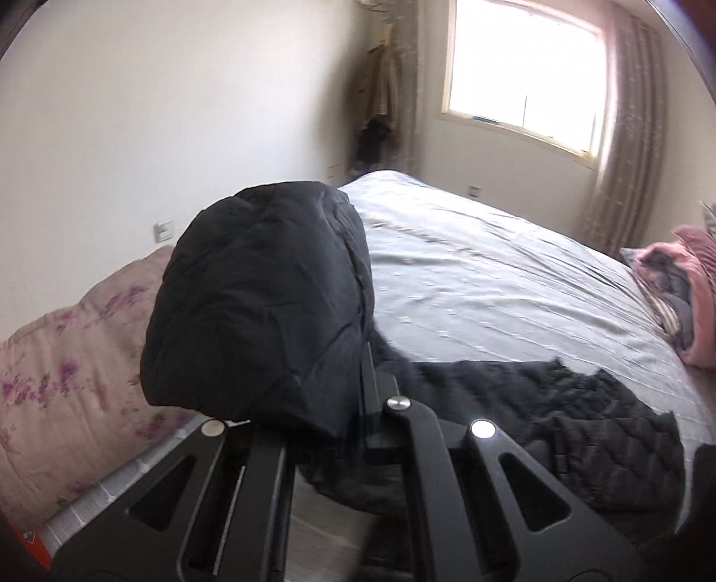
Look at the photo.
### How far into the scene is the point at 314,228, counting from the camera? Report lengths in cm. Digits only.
9.1

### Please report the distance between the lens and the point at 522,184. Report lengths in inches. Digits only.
67.8

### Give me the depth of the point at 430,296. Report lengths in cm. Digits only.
52.1

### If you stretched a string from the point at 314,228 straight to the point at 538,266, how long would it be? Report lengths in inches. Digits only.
33.5

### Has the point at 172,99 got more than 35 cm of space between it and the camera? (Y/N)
Y

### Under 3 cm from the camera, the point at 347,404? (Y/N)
N

